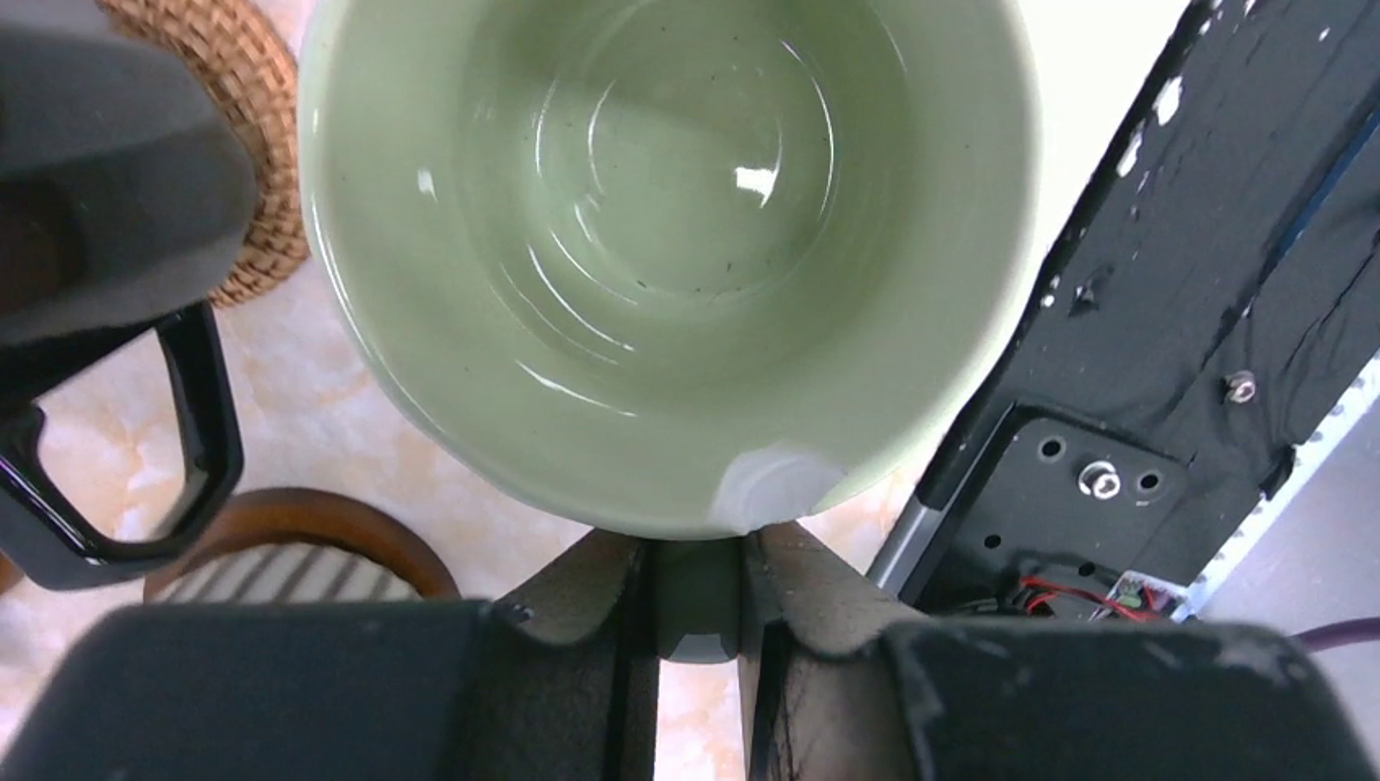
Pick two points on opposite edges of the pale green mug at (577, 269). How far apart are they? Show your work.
True size ≈ 8.5 cm
Opposite edges: (329, 269), (1017, 269)
Apparent size = 1017 - 329 = 688 px
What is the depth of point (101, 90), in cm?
12.7
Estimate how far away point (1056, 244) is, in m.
0.218
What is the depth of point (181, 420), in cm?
16.5
